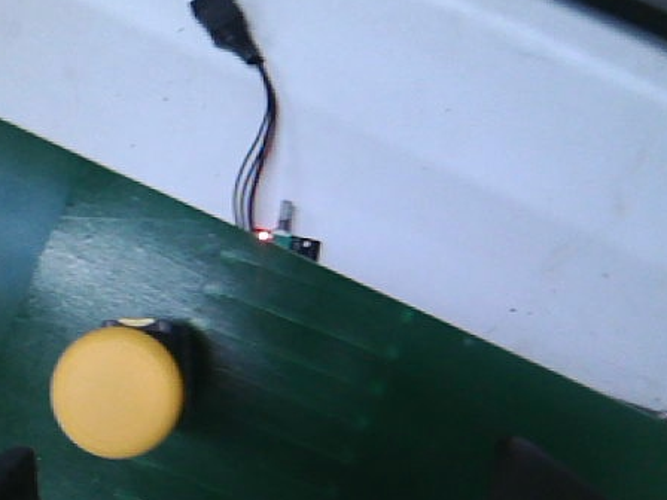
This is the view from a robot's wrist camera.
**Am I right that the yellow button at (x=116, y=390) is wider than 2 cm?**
yep

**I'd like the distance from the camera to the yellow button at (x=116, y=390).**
approximately 18.9 cm

